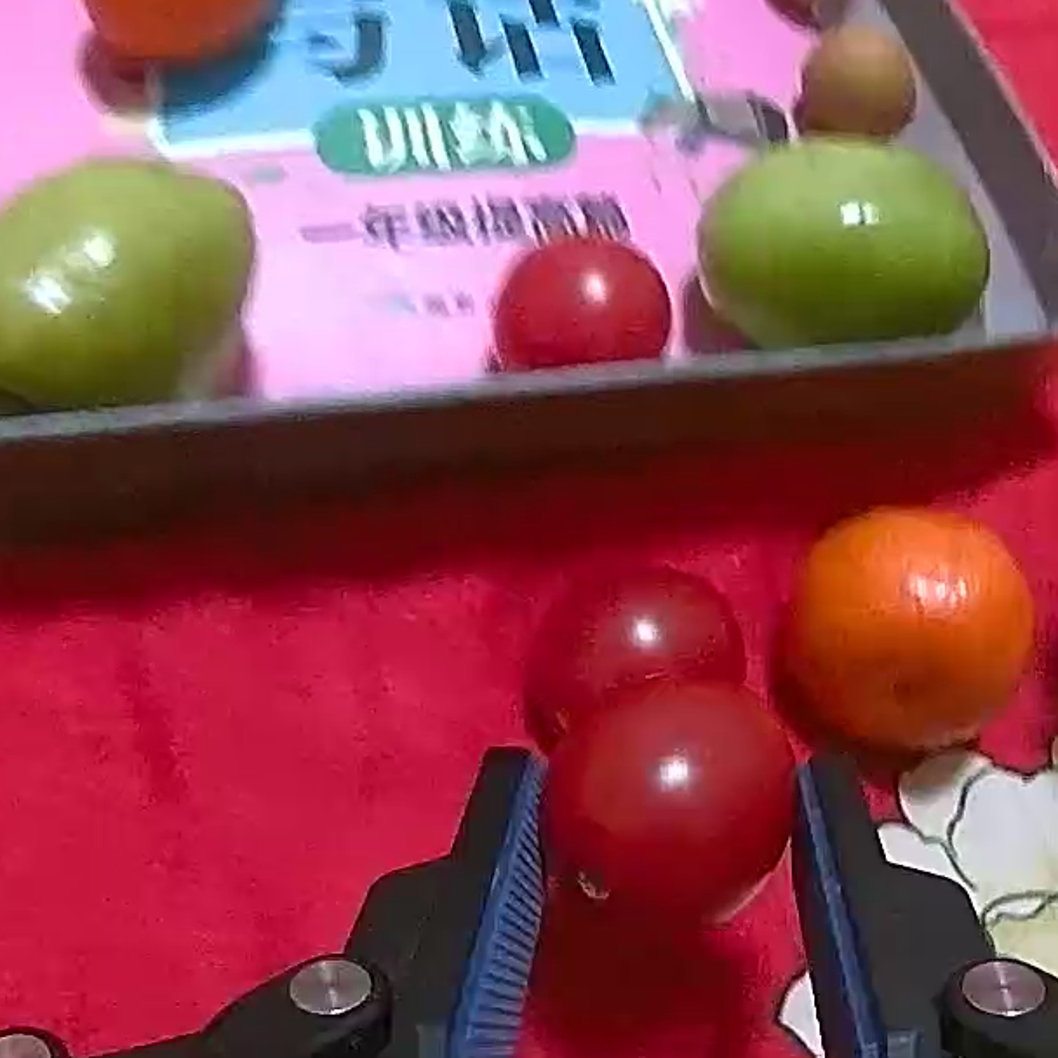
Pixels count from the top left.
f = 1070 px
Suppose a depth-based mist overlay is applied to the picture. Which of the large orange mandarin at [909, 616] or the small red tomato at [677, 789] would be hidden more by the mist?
the large orange mandarin
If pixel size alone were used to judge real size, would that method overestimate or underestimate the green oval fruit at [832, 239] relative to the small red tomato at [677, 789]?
underestimate
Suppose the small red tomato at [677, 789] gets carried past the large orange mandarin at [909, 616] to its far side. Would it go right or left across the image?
right
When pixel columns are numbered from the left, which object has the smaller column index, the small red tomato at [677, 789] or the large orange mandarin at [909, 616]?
the small red tomato
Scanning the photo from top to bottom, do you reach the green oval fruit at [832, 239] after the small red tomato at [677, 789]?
no
